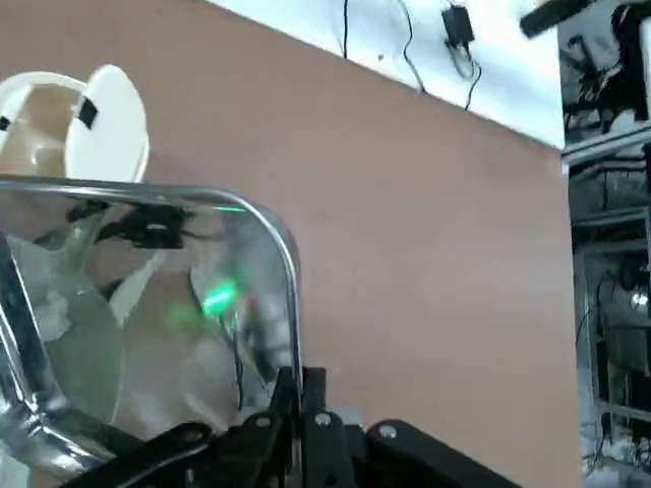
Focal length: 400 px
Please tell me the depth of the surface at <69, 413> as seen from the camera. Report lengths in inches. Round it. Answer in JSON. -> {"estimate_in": 9}
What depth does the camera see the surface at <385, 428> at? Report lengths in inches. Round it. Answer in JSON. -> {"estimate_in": 4}
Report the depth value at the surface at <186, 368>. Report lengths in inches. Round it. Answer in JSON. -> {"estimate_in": 8}
